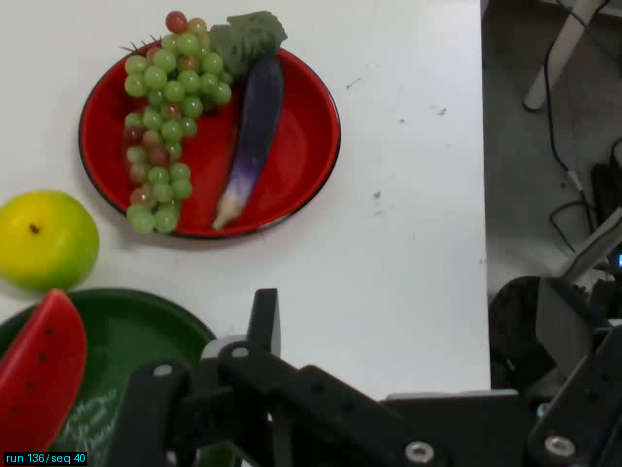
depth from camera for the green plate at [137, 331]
18.7 inches

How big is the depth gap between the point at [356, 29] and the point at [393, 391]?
7.6 inches

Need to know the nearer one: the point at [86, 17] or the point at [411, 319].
the point at [411, 319]

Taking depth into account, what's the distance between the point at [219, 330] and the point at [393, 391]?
6.1 inches

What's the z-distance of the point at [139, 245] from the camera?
20.8 inches

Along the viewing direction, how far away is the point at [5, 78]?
23.8 inches

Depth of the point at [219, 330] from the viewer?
19.7 inches

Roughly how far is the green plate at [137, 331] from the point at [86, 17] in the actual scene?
14.9 inches

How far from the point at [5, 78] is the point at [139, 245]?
9.5 inches

